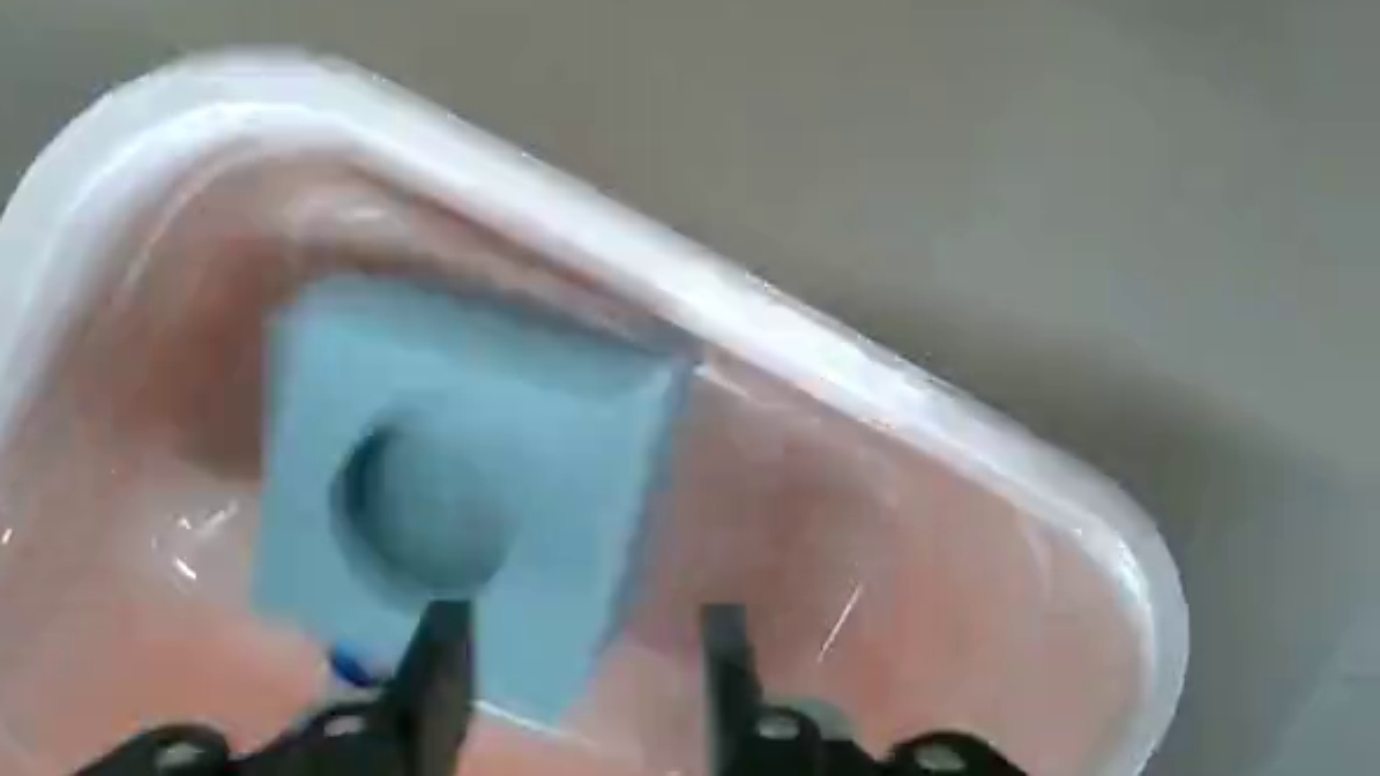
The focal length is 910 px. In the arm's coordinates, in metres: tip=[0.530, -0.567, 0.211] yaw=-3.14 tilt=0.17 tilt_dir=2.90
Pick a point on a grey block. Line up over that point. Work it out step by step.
Grey block: at (460, 483)
Spot straight below the gripper: (553, 469)
Offset right in the picture: about -0.028 m
Offset up in the picture: about -0.007 m
Picture right, in the arm's axes = (cos(yaw), sin(yaw)) = (cos(-3.14), sin(-3.14)) = (-1.000, -0.002)
Picture up, in the arm's axes = (-sin(yaw), cos(yaw)) = (0.002, -1.000)
Move = offset right * picture right + offset up * picture up = -0.028 * (-1.000, -0.002) + (-0.007) * (0.002, -1.000) = (0.028, 0.007) m
New position = tip + move = (0.530, -0.567) + (0.028, 0.007) = (0.558, -0.560) m
Distance to move = sqrt(0.028^2 + 0.007^2) = 0.029 m
Lined up before moving (within 0.02 m)? 0.029 >= 0.02, so no
